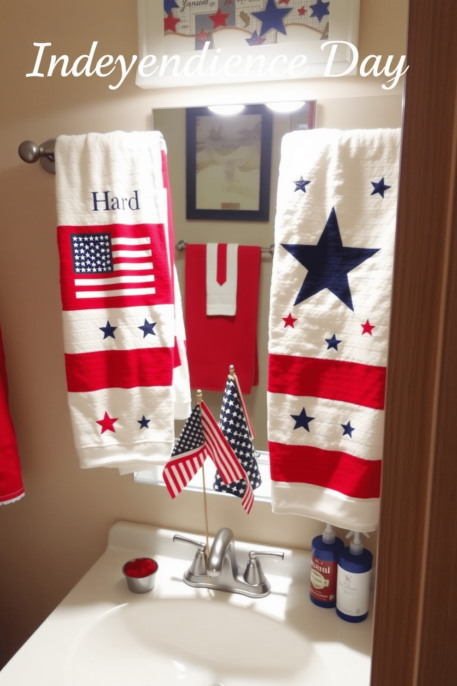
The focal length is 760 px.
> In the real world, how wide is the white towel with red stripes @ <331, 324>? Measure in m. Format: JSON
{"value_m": 0.2}
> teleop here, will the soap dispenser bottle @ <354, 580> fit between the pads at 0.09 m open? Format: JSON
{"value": true}
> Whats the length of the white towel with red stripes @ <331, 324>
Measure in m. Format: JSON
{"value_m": 0.6}
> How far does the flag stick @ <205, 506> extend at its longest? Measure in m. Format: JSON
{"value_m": 0.3}
